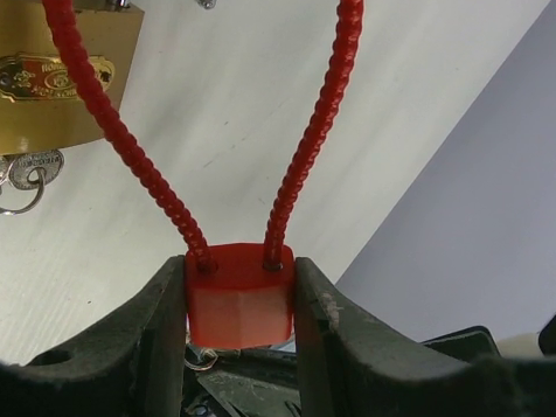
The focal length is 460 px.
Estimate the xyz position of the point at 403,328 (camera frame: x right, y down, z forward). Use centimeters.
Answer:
(18.8, 18.1, 69.8)

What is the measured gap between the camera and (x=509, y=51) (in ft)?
1.964

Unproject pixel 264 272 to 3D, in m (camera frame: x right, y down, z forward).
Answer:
(-0.004, 0.019, 0.136)

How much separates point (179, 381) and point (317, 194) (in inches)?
11.27

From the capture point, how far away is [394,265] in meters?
0.707

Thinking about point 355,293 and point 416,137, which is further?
point 355,293

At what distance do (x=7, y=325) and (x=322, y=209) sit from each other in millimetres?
288

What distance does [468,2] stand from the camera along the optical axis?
375 mm

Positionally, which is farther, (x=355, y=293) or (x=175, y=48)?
(x=355, y=293)

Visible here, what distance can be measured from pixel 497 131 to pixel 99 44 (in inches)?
25.14

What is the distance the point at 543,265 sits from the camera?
625mm

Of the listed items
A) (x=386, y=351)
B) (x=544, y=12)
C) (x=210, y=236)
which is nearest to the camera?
(x=386, y=351)

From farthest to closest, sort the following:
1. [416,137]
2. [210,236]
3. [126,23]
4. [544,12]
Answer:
1. [544,12]
2. [416,137]
3. [210,236]
4. [126,23]

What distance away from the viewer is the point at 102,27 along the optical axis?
0.411ft

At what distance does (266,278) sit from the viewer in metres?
0.135

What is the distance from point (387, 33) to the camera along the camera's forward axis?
0.981 feet

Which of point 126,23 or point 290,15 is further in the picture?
point 290,15

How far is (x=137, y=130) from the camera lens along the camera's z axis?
0.183 m

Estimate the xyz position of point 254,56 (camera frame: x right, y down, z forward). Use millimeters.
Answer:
(-11, -70, 210)

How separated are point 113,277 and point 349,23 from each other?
185 millimetres

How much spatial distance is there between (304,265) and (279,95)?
137 mm

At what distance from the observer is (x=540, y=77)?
634 millimetres

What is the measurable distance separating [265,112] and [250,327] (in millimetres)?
141
